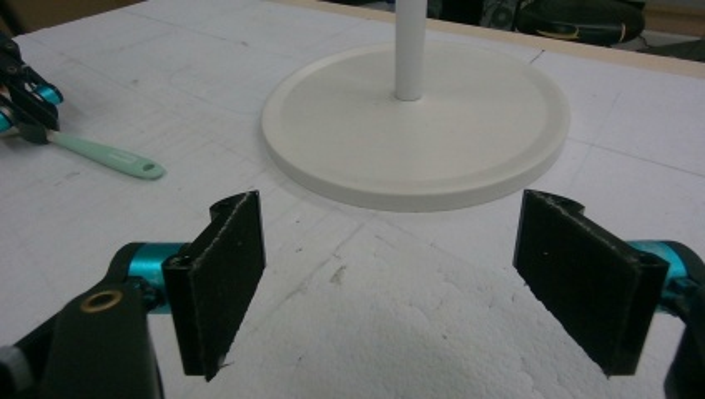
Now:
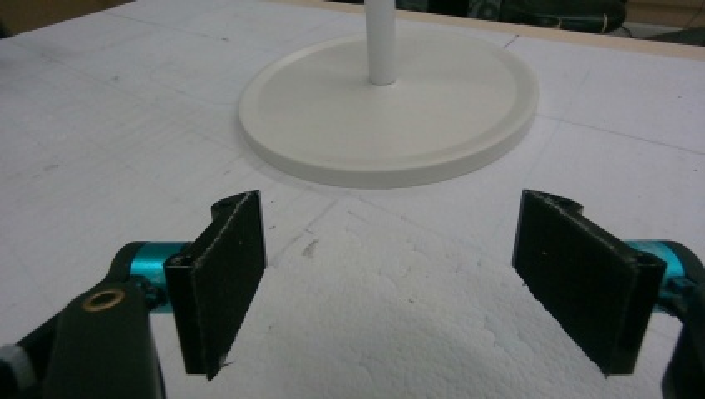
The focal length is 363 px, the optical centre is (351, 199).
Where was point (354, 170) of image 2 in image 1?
[383, 192]
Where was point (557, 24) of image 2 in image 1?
[574, 32]
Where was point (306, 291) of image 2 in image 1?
[336, 321]
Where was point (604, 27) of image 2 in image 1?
[622, 37]
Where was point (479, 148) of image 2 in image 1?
[510, 174]
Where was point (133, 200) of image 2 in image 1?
[156, 214]
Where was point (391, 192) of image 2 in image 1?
[419, 216]
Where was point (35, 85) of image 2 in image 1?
[55, 86]
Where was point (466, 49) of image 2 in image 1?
[492, 64]
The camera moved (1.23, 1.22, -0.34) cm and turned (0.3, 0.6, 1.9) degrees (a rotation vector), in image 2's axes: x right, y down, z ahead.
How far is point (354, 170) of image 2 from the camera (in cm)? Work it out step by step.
Same point in image 1: (383, 192)
Lens distortion: small
With the camera's turn undone = (383, 192) rotated by (-0.3, -0.6, -1.9) degrees = (379, 193)
Shift in x = 379 − 354 = 25 px
Pixels from centre = 379 − 351 = 28 px
Depth = (focal length × move right − pixels from centre × move ahead) ÷ shift = (363 × 1.23 − 28 × (-0.34)) ÷ 25 = (446.49 − (-9.52)) ÷ 25 = 456.01 ÷ 25 = 18.2 cm
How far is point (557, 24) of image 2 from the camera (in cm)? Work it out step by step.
Same point in image 1: (574, 32)
Lens distortion: small
With the camera's turn undone = (574, 32) rotated by (-0.3, -0.6, -1.9) degrees = (563, 28)
Shift in x = 563 − 557 = 6 px, too small to triangulate
Depth ≈ 90.2 cm
